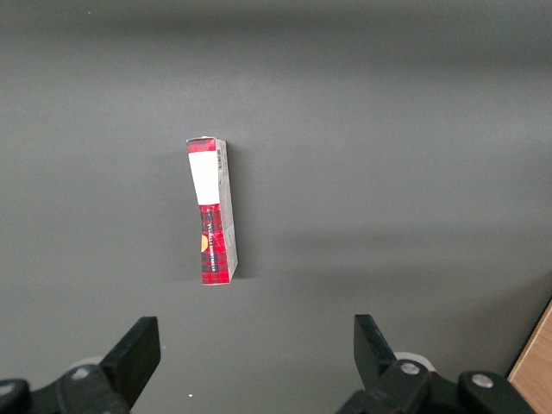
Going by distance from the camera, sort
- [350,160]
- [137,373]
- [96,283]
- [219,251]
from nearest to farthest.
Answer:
[137,373], [219,251], [350,160], [96,283]

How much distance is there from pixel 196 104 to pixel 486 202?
0.481 m

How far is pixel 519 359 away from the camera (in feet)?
1.931

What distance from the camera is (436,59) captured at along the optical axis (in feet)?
1.610

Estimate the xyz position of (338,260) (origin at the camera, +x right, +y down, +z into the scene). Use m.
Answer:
(0.099, 0.080, 0.553)

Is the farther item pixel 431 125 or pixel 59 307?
pixel 59 307

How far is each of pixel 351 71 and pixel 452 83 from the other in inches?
6.04

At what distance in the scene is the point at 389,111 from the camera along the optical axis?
505 millimetres

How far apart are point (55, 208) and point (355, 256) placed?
0.491 m

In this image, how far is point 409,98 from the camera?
1.646ft

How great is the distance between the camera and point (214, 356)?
589 millimetres

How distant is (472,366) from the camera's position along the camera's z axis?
0.619 m

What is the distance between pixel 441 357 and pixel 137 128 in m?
0.649

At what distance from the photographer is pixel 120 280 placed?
0.557m

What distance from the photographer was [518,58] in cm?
49.3

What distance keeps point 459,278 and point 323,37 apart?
0.442m

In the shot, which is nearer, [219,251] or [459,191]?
[219,251]

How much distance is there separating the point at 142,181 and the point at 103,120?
4.24 inches

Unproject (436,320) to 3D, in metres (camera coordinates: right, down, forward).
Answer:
(0.274, 0.189, 0.576)

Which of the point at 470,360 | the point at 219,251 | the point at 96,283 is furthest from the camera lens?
the point at 470,360

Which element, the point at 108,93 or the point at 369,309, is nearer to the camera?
the point at 108,93

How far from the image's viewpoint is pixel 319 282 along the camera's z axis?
1.843ft

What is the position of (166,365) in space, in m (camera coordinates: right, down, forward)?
(-0.203, 0.280, 0.607)
